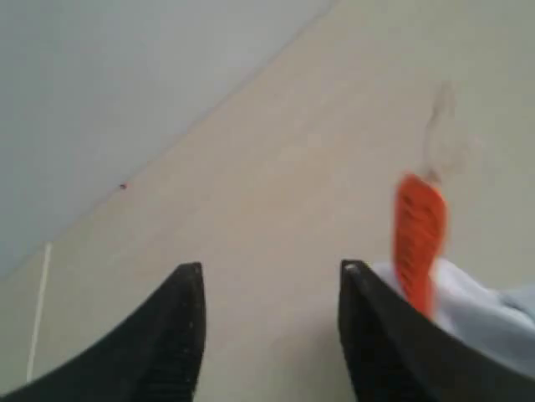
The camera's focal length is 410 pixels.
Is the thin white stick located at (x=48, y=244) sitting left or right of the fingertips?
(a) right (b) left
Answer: (b)
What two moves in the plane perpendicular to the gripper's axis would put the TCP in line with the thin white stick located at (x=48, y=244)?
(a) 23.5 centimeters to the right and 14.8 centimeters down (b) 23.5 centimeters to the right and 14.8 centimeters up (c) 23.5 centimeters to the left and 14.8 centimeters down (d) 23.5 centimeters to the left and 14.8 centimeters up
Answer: (c)
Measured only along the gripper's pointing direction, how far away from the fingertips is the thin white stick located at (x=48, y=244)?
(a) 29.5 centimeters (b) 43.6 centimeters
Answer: (a)
